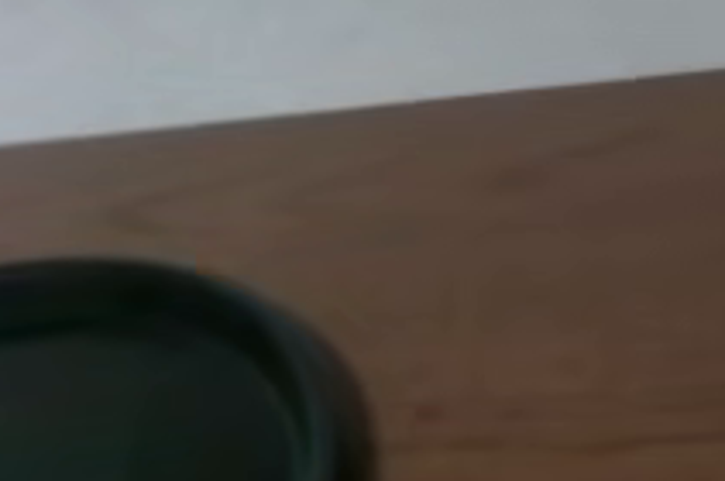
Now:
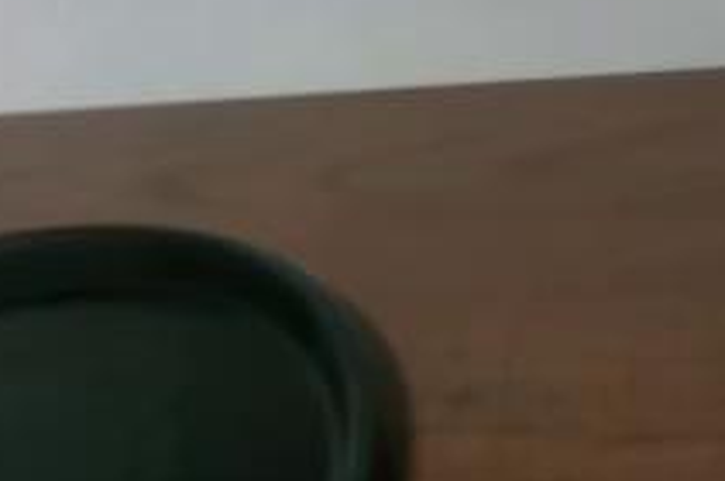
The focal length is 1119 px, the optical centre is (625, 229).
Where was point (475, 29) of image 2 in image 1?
[429, 45]
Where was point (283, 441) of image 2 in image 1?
[247, 467]
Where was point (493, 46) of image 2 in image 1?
[447, 62]
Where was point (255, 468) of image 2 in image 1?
out of view
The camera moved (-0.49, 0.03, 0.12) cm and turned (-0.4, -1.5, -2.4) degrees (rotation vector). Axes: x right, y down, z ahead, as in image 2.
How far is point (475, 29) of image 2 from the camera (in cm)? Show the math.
In image 1: (429, 45)
Lens distortion: small
Corrected for the turn = (429, 45) rotated by (0.4, 1.5, 2.4) degrees = (467, 30)
Shift in x = 467 - 475 = -8 px, too small to triangulate
Depth by eye ≈ 62.7 cm
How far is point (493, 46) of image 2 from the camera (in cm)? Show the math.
In image 1: (447, 62)
Lens distortion: small
Corrected for the turn = (447, 62) rotated by (0.4, 1.5, 2.4) degrees = (484, 48)
Shift in x = 484 - 493 = -9 px, too small to triangulate
Depth by eye ≈ 63.3 cm
